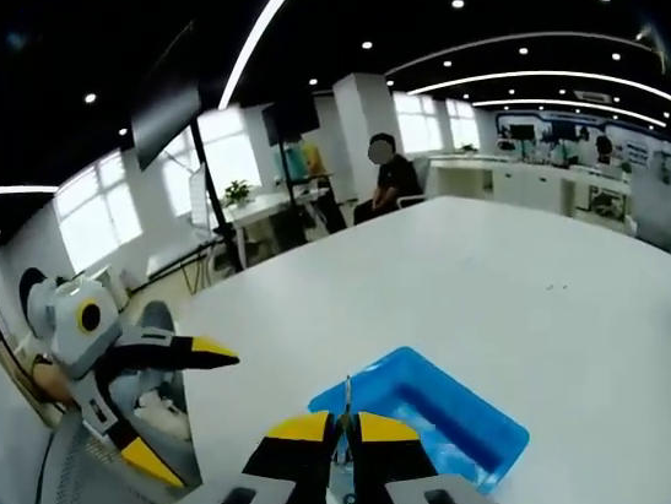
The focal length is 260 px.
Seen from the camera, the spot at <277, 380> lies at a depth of 0.31 m.
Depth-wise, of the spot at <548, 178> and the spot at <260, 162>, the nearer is the spot at <548, 178>.
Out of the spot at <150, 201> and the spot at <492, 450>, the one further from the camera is the spot at <150, 201>.
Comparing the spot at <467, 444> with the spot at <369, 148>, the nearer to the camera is the spot at <467, 444>.
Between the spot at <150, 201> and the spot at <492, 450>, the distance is 4.42 m.
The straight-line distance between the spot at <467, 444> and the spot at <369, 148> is 2.27 m.
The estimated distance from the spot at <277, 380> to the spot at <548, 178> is 2.54 m.
